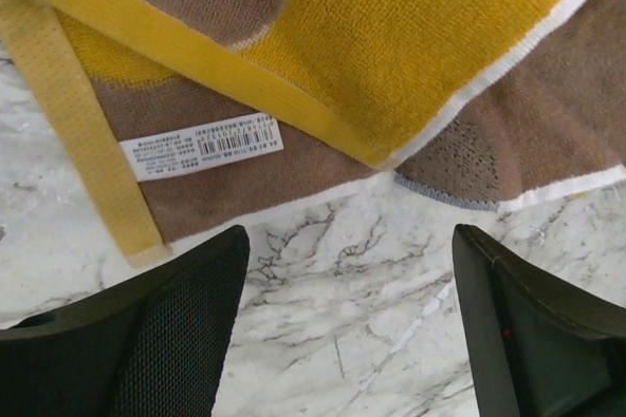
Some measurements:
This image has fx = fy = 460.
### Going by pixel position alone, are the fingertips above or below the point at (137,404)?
Above.

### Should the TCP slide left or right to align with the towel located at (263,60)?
Left.

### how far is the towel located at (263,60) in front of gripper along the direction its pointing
4.9 cm.

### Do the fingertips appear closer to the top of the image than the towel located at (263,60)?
No.

